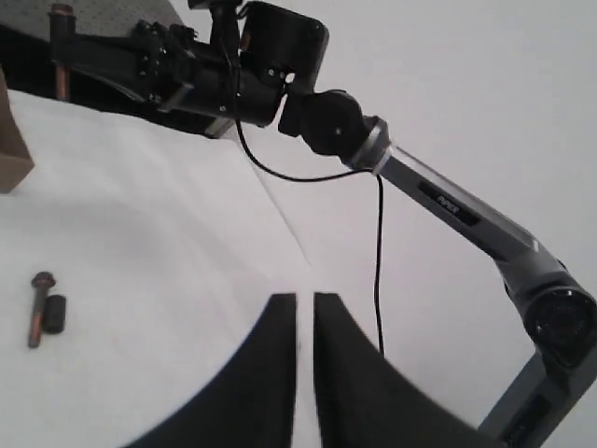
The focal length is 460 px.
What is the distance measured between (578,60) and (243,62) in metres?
0.61

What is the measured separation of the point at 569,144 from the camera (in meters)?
0.74

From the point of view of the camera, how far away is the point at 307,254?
0.95 m

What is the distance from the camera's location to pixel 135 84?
1.040ft

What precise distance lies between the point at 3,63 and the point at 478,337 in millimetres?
821

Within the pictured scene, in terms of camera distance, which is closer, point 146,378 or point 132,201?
point 146,378

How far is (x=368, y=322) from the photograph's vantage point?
2.917 feet

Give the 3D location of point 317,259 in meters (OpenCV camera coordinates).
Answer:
(0.038, 0.113, 0.938)

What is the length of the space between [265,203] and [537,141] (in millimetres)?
504

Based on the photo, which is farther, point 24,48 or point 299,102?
point 24,48

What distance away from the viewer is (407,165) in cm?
41.8

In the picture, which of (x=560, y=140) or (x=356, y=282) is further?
(x=356, y=282)

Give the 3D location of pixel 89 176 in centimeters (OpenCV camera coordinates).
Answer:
(-26.3, -3.4, 58.1)

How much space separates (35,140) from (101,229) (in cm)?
13.2

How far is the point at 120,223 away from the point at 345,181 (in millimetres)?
466

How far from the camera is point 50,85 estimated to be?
0.65m

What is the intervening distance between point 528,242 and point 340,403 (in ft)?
1.39

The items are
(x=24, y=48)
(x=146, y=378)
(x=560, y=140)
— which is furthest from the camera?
(x=560, y=140)

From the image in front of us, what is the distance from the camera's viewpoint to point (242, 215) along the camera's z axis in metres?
0.83

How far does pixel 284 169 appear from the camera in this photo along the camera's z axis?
97.2cm

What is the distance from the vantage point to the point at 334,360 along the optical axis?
0.08m

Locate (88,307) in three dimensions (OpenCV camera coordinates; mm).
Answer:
(-209, 102, 459)

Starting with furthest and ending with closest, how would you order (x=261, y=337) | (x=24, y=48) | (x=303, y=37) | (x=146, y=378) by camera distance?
(x=24, y=48), (x=146, y=378), (x=303, y=37), (x=261, y=337)
